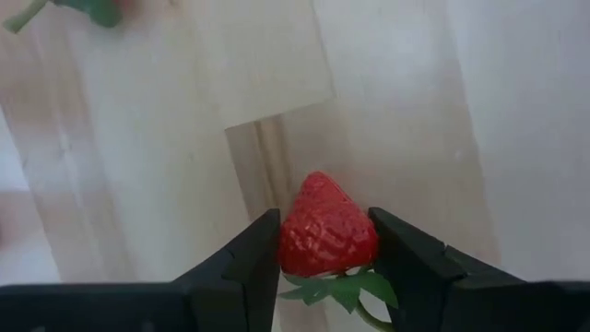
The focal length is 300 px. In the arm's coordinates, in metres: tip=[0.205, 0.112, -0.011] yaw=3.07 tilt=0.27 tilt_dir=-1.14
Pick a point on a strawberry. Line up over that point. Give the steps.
Strawberry: pixel (328, 234)
Where the gripper would land: (325, 218)
Offset right in the image ≈ 0.002 m
Offset up in the image ≈ 0.001 m
Image right, in the arm's axes = (cos(yaw), sin(yaw)) = (cos(3.07), sin(3.07)) = (-0.997, 0.072)
Image up, in the arm's axes = (-sin(yaw), cos(yaw)) = (-0.072, -0.997)
Move = offset right × image right + offset up × image up = 0.002 × (-0.997, 0.072) + 0.001 × (-0.072, -0.997) = (-0.002, -0.001) m
New position = tip + move = (0.205, 0.112) + (-0.002, -0.001) = (0.203, 0.111) m
Distance to move = √((-0.002)² + (-0.001)²) = 0.002 m
Already lined up (within 0.02 m)? 0.002 < 0.02, so yes
